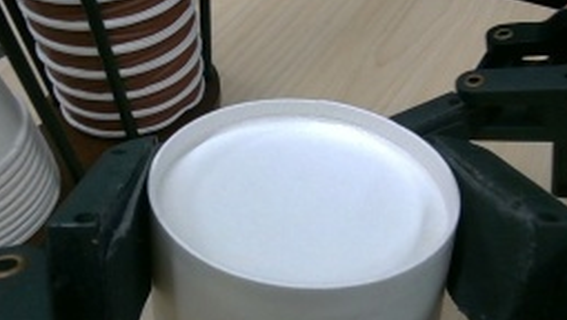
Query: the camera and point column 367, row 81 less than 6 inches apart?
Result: no
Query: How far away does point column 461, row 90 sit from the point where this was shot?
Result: ~5.4 inches
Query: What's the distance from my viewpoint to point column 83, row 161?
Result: ~10.0 inches
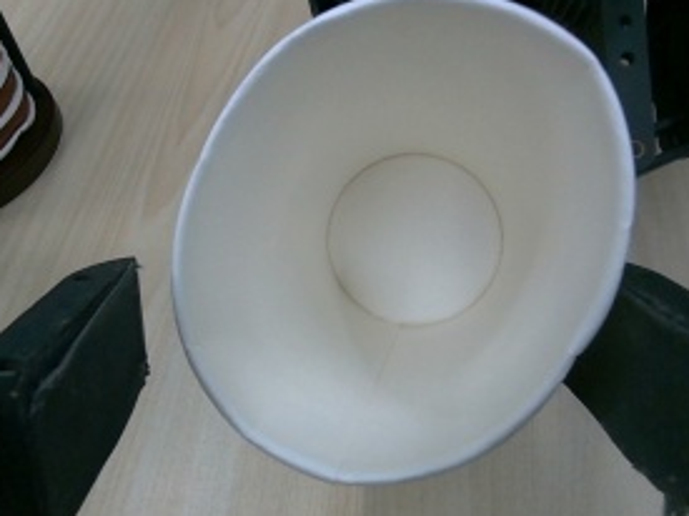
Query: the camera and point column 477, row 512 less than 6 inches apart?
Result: no
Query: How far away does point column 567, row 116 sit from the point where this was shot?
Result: ~3.0 inches
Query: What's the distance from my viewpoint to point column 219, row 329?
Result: ~3.5 inches
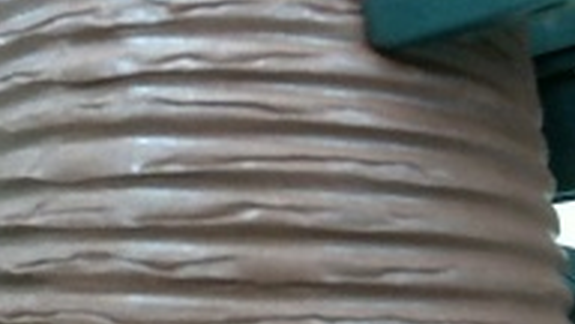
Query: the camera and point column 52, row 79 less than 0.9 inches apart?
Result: no
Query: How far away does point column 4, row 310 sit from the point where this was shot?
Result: ~2.1 inches
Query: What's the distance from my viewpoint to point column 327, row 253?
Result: ~2.0 inches
